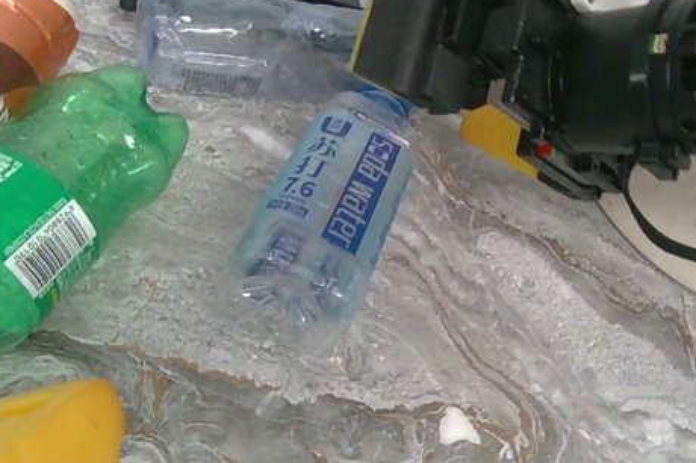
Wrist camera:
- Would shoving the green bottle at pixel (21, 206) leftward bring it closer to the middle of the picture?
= no
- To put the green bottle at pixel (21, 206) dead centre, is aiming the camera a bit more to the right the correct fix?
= no
